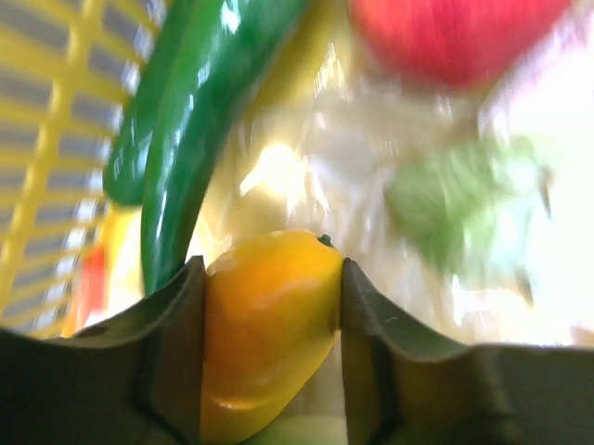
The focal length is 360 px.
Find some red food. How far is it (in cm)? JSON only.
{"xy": [455, 31], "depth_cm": 11.3}
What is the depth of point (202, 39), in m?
0.111
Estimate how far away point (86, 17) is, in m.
0.115
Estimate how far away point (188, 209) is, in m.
0.125
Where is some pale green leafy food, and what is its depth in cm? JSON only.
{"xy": [455, 190], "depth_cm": 13.3}
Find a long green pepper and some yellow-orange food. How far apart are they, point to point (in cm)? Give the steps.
Long green pepper: at (187, 121), depth ≈ 11.9 cm
Yellow-orange food: at (264, 316), depth ≈ 11.6 cm
Offset across the image ≈ 6.8 cm
Depth offset = 11.9 - 11.6 = 0.3 cm
Straight-line distance = √(offset across the image² + depth offset²) = √(6.8² + 0.3²) = 6.8 cm
